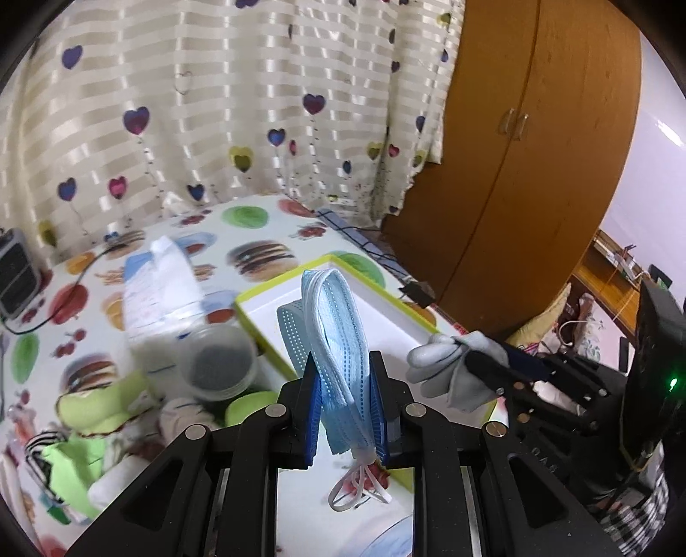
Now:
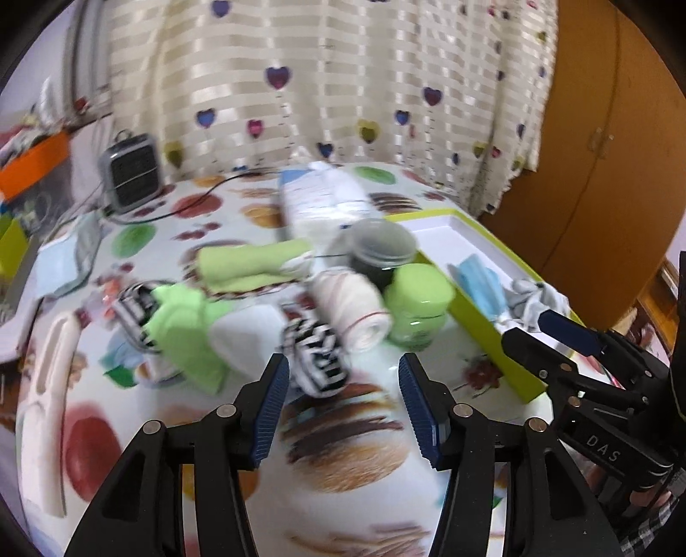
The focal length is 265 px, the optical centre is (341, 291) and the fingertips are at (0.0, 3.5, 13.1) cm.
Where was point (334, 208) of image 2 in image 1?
[163, 322]
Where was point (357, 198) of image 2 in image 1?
[188, 300]
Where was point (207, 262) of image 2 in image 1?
[67, 414]
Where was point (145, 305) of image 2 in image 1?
[42, 466]
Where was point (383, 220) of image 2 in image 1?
[216, 324]
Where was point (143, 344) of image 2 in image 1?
[56, 500]
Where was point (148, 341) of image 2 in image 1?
[58, 498]
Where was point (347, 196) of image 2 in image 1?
[176, 300]
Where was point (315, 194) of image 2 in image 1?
[145, 304]
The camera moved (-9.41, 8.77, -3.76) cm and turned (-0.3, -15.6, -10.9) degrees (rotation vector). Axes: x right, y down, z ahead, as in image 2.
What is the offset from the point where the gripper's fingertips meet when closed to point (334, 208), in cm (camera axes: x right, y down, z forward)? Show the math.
Match in image 1: (163, 322)
Lens distortion: large, but it has little effect on this depth
Without the rotation = (163, 322) rotated by (0.3, 15.6, 10.9) degrees = (251, 293)
Shift in y = 293 - 208 = 85 px
Pixels from centre = 293 - 291 = 2 px
Depth = (focal length * move down - pixels from centre * move ahead) / shift = (265 * 8.77 - 2 * (-3.76)) / 85 = (2324.05 - (-7.52)) / 85 = 2331.57 / 85 = 27.4 cm
Right of the camera ~ -0.8 cm
Down from the camera ~ -8.8 cm
From the fingertips = (right, down, depth) - fingertips = (-0.8, -8.8, 27.4) - (0.0, 3.5, 13.1) = (-0.8, -12.3, 14.3) cm
Between the fingers? no
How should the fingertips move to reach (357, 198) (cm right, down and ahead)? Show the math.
Match in image 1: (188, 300)
Lens distortion: too large to triangulate
Depth by eye ~ 27.7 cm
Right of the camera ~ 1.7 cm
Down from the camera ~ -10.1 cm
From the fingertips = (right, down, depth) - fingertips = (1.7, -10.1, 27.7) - (0.0, 3.5, 13.1) = (1.7, -13.6, 14.6) cm
Between the fingers? no
